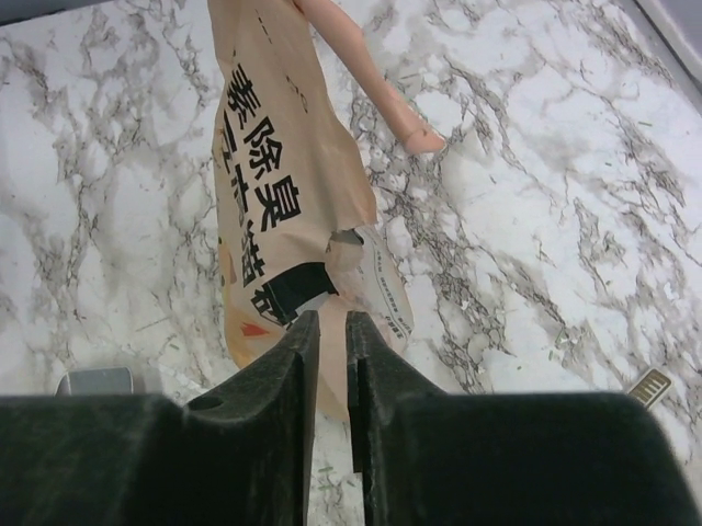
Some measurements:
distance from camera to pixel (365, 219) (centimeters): 16.6
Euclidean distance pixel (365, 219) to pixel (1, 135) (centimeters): 46.4
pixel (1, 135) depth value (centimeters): 43.3
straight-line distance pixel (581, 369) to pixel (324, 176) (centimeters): 29.6
